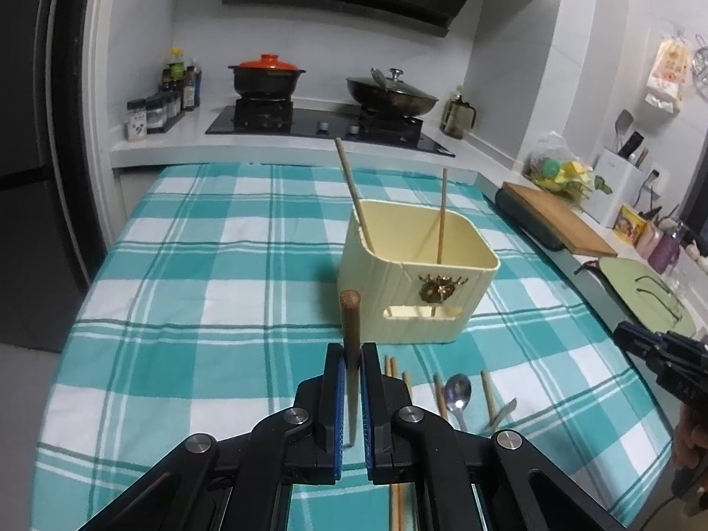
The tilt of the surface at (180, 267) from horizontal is 0 deg.
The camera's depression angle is 37 deg.
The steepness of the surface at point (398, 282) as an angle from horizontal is 89 deg.
